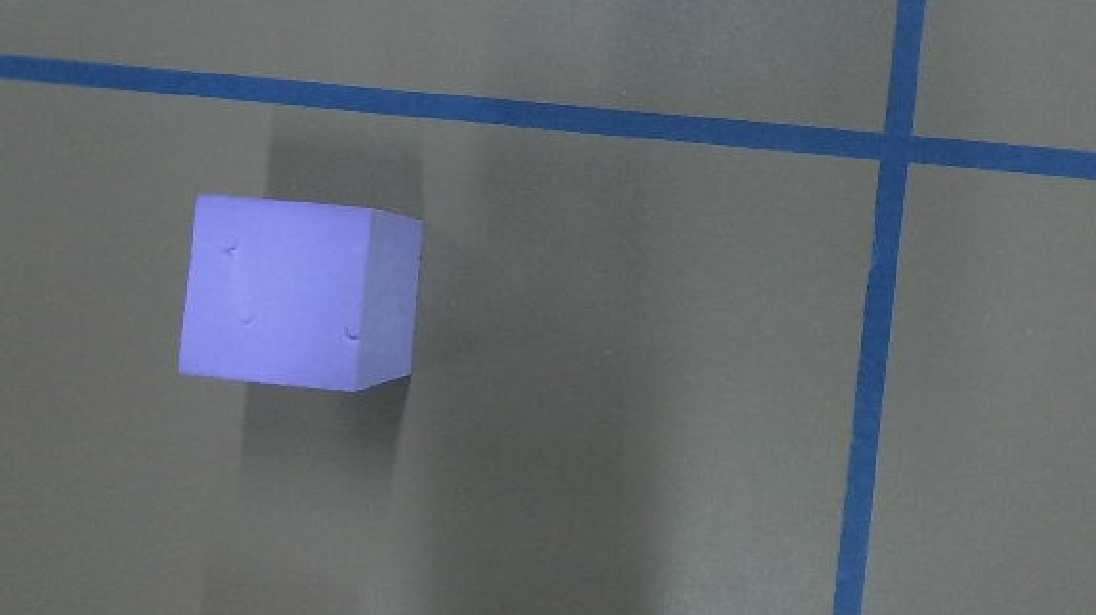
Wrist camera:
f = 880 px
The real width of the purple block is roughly 0.079 m.
